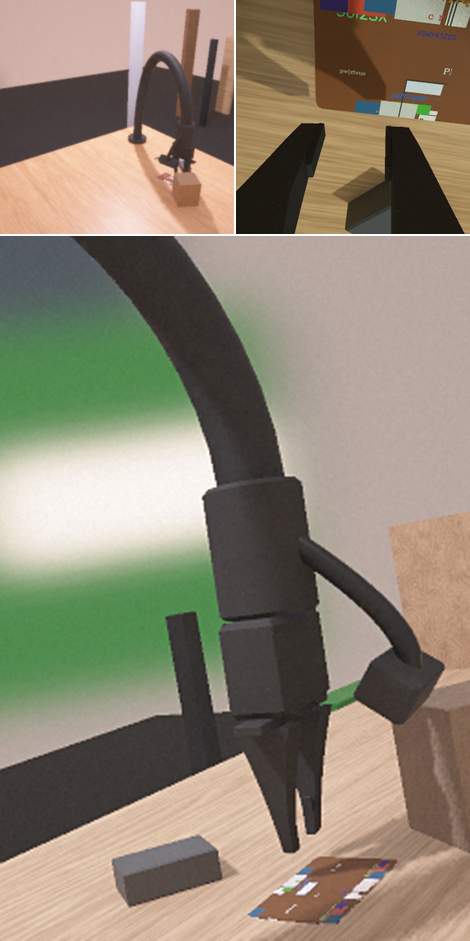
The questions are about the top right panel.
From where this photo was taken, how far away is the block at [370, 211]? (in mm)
approx. 144 mm
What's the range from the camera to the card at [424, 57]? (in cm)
approx. 10.2 cm
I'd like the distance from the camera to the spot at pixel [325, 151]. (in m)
approx. 0.141 m
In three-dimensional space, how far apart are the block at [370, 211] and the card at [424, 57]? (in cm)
approx. 8.9 cm
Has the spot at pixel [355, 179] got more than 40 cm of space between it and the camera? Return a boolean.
false
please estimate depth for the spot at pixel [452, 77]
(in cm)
approx. 10.6 cm
